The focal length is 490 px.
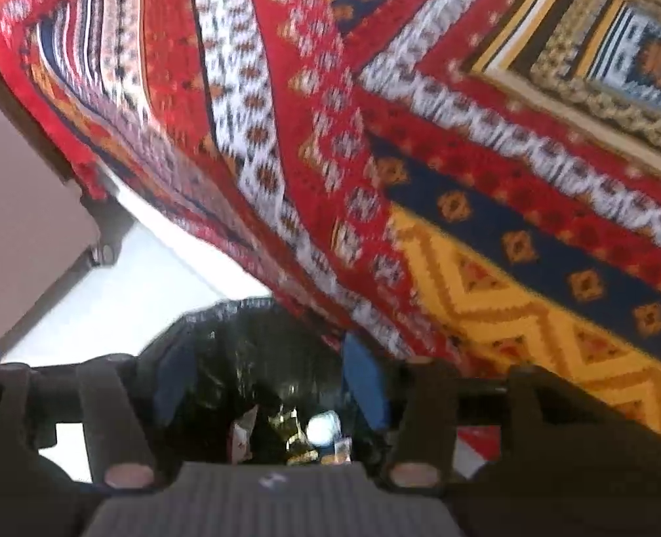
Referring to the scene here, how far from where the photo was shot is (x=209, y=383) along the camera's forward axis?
521 mm

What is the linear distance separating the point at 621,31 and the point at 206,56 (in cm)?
26.4

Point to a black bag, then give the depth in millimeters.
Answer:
(254, 343), 529 millimeters

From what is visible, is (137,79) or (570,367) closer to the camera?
(570,367)

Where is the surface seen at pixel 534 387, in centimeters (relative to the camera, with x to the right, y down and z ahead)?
(3.8, 2.2, 8.3)

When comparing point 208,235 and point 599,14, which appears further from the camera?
point 208,235

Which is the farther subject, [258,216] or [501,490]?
[258,216]

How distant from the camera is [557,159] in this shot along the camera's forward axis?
20.2 centimetres

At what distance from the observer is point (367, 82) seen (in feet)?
0.79

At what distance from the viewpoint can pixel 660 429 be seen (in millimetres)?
155

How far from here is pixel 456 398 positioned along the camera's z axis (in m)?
0.08

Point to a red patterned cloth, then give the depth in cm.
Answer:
[476,128], 21.5 cm

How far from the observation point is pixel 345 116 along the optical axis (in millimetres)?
232

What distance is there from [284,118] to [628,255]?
17.5 cm

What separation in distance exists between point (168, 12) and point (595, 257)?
0.30 metres

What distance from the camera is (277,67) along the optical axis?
25.3 cm

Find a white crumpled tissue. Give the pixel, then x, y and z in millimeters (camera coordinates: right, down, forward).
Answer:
(322, 427), at (-7, 199, 591)

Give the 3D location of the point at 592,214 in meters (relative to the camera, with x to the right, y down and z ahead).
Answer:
(0.114, -0.020, 0.188)

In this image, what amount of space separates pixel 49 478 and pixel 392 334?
219mm

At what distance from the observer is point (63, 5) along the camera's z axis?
1.042 feet
